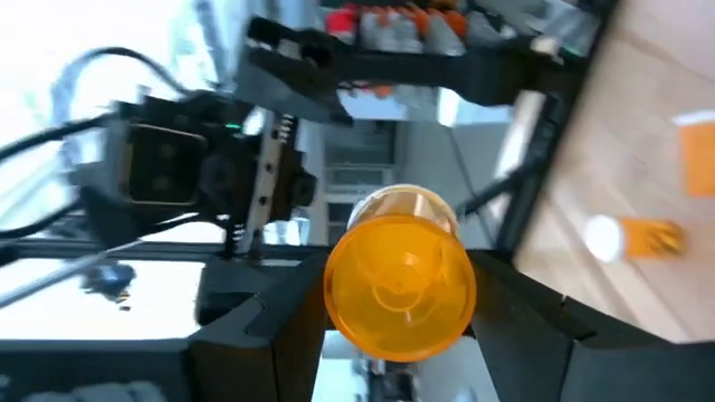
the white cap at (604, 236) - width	4.0 cm
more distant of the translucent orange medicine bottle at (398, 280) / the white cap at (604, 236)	the white cap
